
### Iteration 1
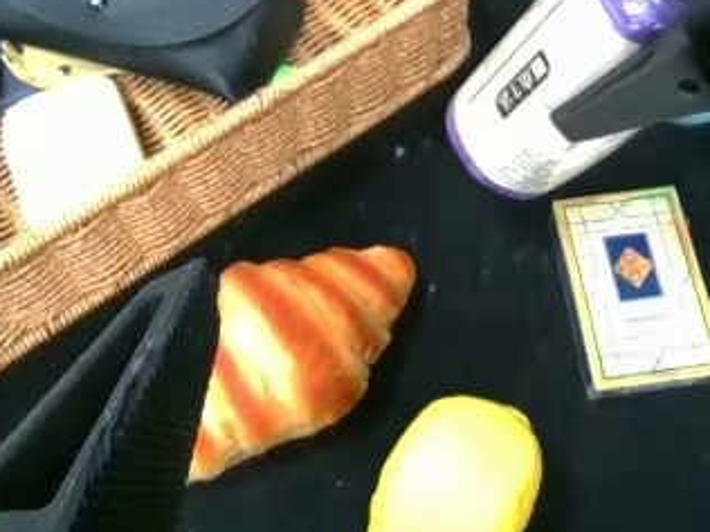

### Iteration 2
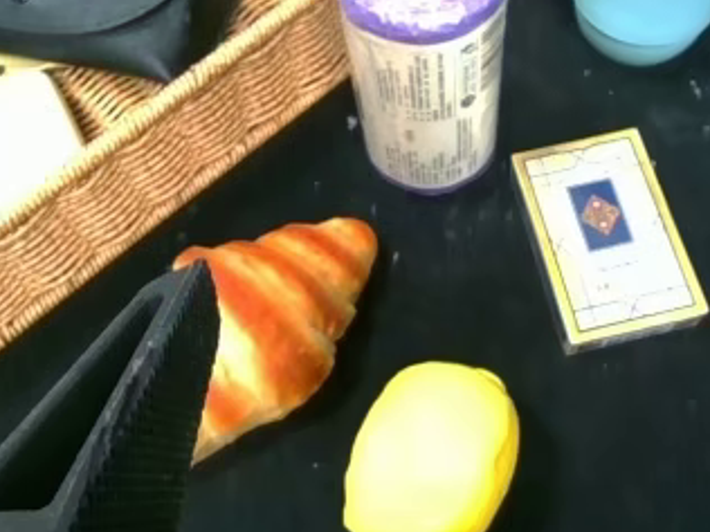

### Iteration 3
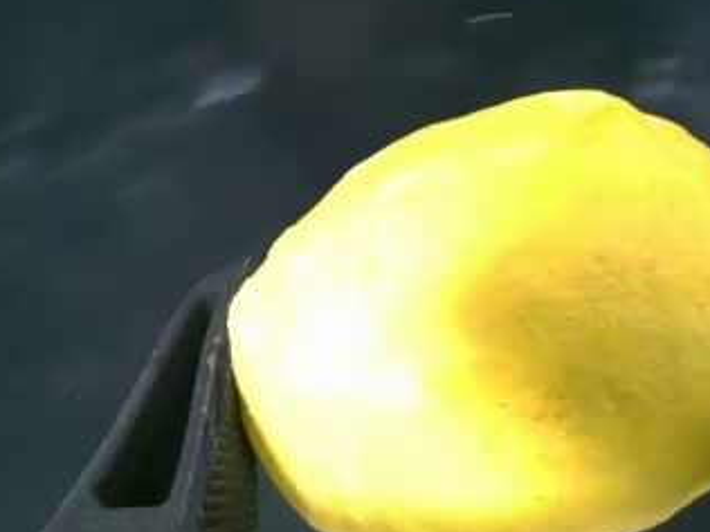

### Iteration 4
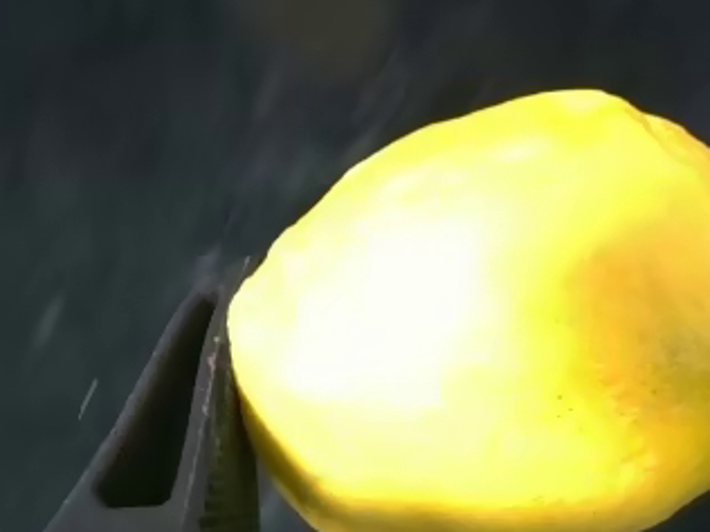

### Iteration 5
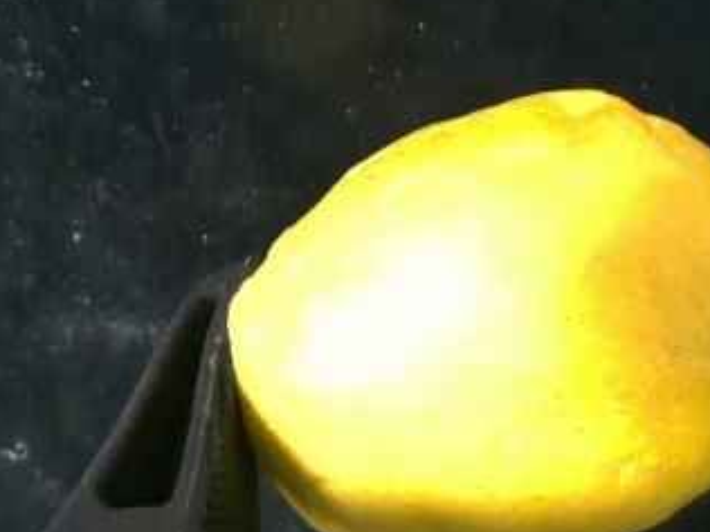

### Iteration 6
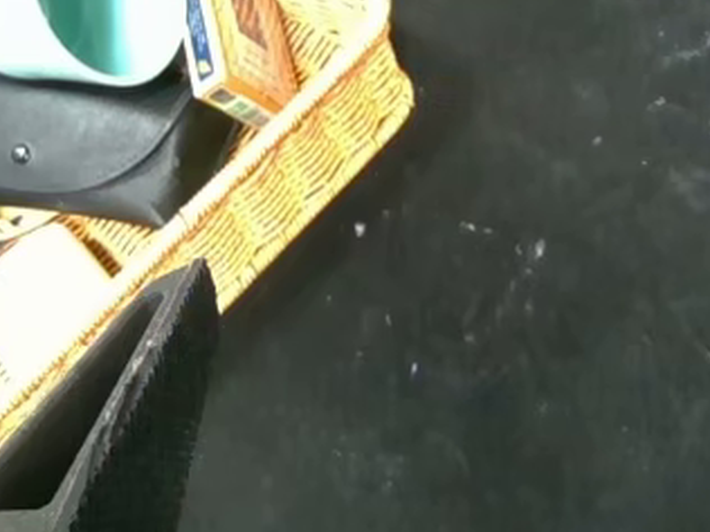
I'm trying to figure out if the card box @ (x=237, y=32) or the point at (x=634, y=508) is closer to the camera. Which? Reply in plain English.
Comparing the card box @ (x=237, y=32) with the point at (x=634, y=508), the nearer to the camera is the point at (x=634, y=508).
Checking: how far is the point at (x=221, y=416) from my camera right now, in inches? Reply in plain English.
From the lens, the point at (x=221, y=416) is about 13.6 in away.
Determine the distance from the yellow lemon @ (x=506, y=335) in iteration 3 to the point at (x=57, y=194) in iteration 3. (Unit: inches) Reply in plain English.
The actual distance between the yellow lemon @ (x=506, y=335) in iteration 3 and the point at (x=57, y=194) in iteration 3 is close to 4.8 in.
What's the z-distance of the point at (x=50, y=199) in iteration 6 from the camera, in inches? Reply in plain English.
Looking through the camera, the point at (x=50, y=199) in iteration 6 is about 14.6 in away.
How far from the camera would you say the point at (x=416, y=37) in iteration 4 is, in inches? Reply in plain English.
The depth at the point at (x=416, y=37) in iteration 4 is 6.9 in.
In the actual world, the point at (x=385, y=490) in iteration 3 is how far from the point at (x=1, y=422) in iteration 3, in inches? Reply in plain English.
The Euclidean distance from the point at (x=385, y=490) in iteration 3 to the point at (x=1, y=422) in iteration 3 measures 4.9 in.
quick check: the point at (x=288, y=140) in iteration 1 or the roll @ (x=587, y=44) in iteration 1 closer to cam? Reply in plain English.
In the comparison between the point at (x=288, y=140) in iteration 1 and the roll @ (x=587, y=44) in iteration 1, the closer to the camera is the roll @ (x=587, y=44) in iteration 1.
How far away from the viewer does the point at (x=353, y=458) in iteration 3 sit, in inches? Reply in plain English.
The picture puts the point at (x=353, y=458) in iteration 3 at a depth of 3.2 in.
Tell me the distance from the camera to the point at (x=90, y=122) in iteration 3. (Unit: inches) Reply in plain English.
The estimated depth of the point at (x=90, y=122) in iteration 3 from the camera is 6.4 in.
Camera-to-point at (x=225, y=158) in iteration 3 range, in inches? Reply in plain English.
The estimated depth of the point at (x=225, y=158) in iteration 3 from the camera is 6.6 in.
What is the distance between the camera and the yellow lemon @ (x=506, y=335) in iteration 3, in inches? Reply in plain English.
As far as I can tell, the yellow lemon @ (x=506, y=335) in iteration 3 is 3.0 in from the camera.
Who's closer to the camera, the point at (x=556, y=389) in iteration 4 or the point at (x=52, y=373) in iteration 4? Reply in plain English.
Of the two, the point at (x=556, y=389) in iteration 4 and the point at (x=52, y=373) in iteration 4, the one nearest the camera is the point at (x=556, y=389) in iteration 4.
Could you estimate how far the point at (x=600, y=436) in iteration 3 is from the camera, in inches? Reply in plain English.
The depth at the point at (x=600, y=436) in iteration 3 is 3.0 in.
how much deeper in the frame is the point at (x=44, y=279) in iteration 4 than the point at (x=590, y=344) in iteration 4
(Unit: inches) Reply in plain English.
The point at (x=44, y=279) in iteration 4 sits deeper in the scene than the point at (x=590, y=344) in iteration 4, by 3.8 in.
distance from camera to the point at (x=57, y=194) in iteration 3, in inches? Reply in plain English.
In camera coordinates, the point at (x=57, y=194) in iteration 3 has a depth of 6.5 in.
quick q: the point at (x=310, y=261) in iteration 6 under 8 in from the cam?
nope
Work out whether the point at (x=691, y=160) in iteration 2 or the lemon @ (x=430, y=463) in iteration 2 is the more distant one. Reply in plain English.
Between the point at (x=691, y=160) in iteration 2 and the lemon @ (x=430, y=463) in iteration 2, the more distant from the lens is the point at (x=691, y=160) in iteration 2.
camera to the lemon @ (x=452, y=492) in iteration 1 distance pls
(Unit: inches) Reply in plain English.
In camera coordinates, the lemon @ (x=452, y=492) in iteration 1 has a depth of 10.2 in.
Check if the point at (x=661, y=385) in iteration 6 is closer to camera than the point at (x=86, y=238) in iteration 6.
yep
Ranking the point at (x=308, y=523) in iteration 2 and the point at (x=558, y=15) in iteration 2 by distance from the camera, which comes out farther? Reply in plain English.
In terms of distance to the camera, between the point at (x=308, y=523) in iteration 2 and the point at (x=558, y=15) in iteration 2 the larger belongs to the point at (x=558, y=15) in iteration 2.
